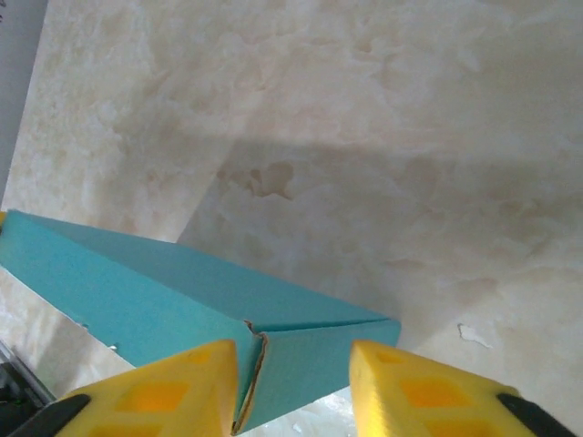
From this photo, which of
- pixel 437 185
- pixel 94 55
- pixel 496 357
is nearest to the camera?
pixel 496 357

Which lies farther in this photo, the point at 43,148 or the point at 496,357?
the point at 43,148

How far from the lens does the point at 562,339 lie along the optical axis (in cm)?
16.1

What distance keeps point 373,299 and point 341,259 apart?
0.032 m

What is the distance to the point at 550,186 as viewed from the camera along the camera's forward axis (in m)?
0.171

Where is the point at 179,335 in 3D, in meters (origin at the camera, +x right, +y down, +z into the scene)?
(-0.036, 0.036, 0.114)

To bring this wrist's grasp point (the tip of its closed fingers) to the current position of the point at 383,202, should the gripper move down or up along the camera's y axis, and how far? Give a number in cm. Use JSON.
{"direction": "up", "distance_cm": 4.7}

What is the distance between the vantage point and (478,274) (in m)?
0.183

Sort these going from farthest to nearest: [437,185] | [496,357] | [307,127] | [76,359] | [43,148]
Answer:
[43,148], [76,359], [307,127], [437,185], [496,357]

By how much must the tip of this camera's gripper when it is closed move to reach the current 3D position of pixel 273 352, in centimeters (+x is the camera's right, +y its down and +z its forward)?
(-0.6, 0.2, 0.8)

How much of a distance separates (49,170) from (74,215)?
103 millimetres

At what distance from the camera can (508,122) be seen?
0.184 m

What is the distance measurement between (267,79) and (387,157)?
12.3cm

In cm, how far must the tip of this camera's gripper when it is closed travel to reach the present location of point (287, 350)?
1.4

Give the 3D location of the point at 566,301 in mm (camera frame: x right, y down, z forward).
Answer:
(125, 36, 162)

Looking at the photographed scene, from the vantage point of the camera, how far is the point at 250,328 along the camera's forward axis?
3.97 inches

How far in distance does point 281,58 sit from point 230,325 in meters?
0.231

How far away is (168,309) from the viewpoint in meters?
0.120

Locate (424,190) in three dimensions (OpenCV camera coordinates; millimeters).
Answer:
(76, -18, 203)

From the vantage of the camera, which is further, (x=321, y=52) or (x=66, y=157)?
(x=66, y=157)

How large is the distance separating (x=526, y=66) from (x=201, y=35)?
0.886 ft

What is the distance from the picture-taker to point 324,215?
0.236m

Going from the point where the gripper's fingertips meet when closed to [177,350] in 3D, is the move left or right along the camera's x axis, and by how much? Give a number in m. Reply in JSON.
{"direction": "left", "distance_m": 0.037}

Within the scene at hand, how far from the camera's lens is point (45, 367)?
414 mm

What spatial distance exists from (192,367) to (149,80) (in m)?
0.366

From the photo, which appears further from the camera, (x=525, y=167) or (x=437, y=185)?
(x=437, y=185)

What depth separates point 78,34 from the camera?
0.477 m
